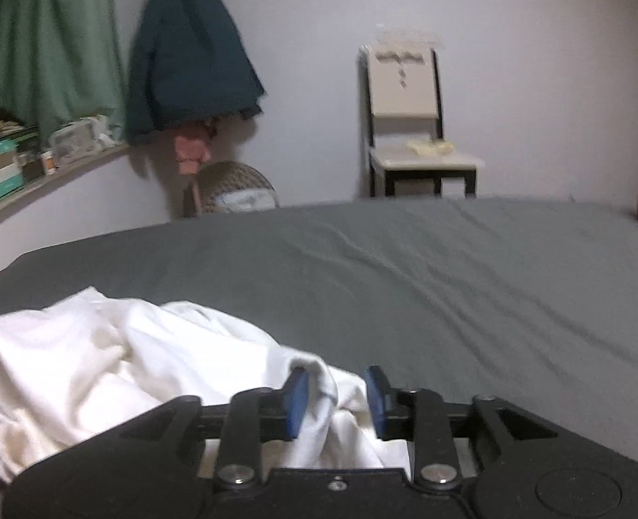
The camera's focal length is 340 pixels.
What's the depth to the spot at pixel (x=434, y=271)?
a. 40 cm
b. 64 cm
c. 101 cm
a

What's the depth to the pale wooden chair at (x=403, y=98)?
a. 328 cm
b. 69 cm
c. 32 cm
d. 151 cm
d

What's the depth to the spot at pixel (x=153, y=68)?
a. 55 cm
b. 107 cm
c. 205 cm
b

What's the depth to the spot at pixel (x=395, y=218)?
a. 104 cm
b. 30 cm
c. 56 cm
c

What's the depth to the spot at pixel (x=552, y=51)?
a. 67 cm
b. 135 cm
b

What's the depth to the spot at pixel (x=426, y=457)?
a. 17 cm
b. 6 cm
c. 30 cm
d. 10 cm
b

